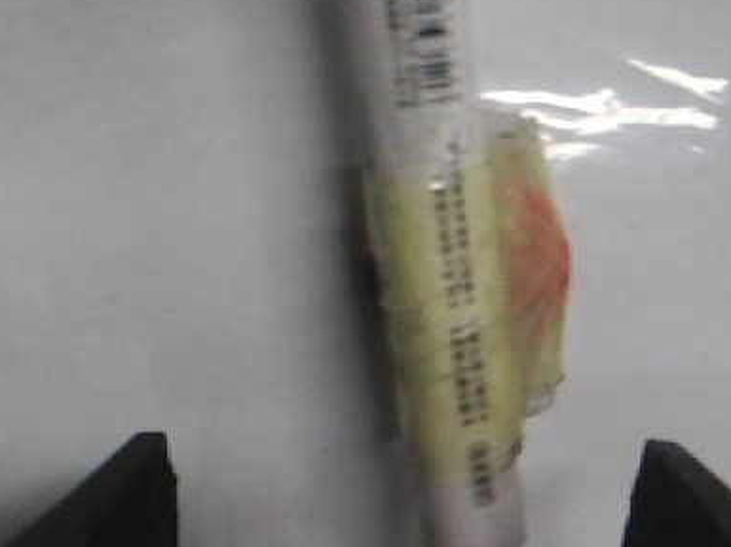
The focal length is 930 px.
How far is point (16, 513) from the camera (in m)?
0.15
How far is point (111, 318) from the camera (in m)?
0.15
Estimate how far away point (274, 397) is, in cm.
15.4
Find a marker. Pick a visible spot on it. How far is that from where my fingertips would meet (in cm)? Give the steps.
Where the fingertips would meet: pixel (402, 503), depth ≈ 11.6 cm
Marker: pixel (462, 394), depth ≈ 12.8 cm
Ahead = object depth − fingertip depth = 12.8 − 11.6 = 1.2 cm
Right of the fingertips ≈ 0.8 cm
Down from the fingertips ≈ -1.2 cm
Distance = √(ahead² + right² + down²) = √(1.2² + 0.8² + (-1.2)²) = 1.9 cm
